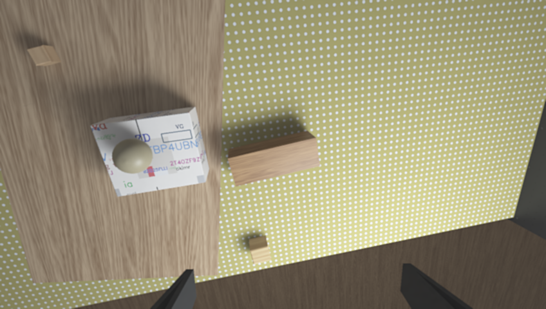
Tell which is farther away: the cube seen at x=259, y=250 or the ball seen at x=132, y=156.
the cube

How far apart, point to point, are the spot at x=505, y=248 and the block seen at x=273, y=158? (Unit: centimetres) Roughly is fine.
about 259 centimeters

Assess if the spot at x=450, y=288 is at a larger distance from the camera than the block seen at x=273, y=158. Answer yes or no.
yes

the depth at the spot at x=89, y=79? (Unit: centimetres) Roughly is fine.
about 32 centimeters

What's the camera's distance to the box seen at x=166, y=144? (Unit: centimetres) Roughly is fine.
about 31 centimeters

Need the farther of the spot at x=118, y=260 and the spot at x=273, y=149 from the camera.
the spot at x=118, y=260

So how far away from us is the spot at x=505, y=248 in this picture? (Unit: centimetres) Roughly is fine.
about 195 centimeters

Guess how far the spot at x=37, y=127 is from the lens. (Unit: centimetres) Roughly is fine.
about 33 centimeters

